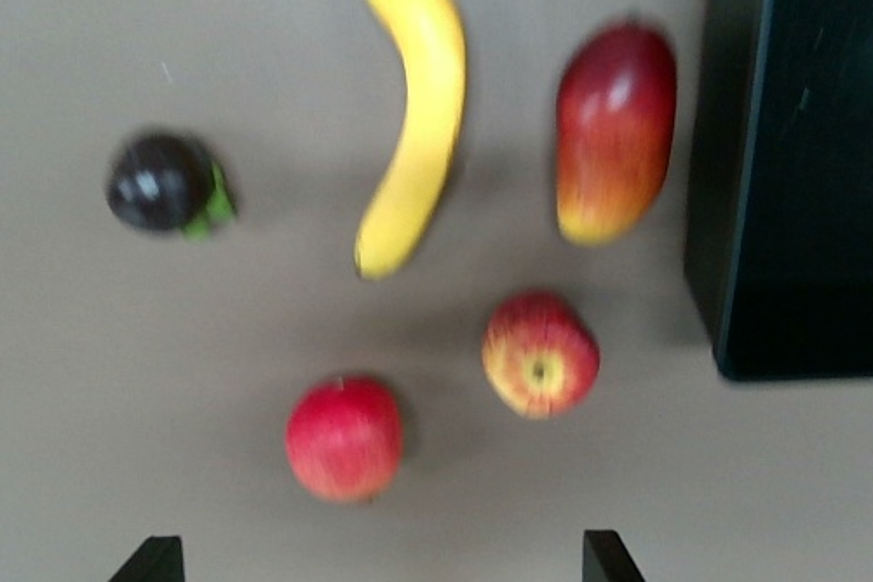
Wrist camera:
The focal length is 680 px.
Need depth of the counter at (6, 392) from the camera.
Close to 49.8 cm.
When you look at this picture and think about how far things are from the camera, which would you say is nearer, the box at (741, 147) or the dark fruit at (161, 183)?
The box, by the look of it.
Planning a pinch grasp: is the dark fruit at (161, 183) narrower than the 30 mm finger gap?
No
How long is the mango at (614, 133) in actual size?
11.2 cm or so.
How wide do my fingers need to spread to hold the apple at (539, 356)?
Around 6.3 cm, I'd say.
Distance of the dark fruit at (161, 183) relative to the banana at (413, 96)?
approx 14.9 cm
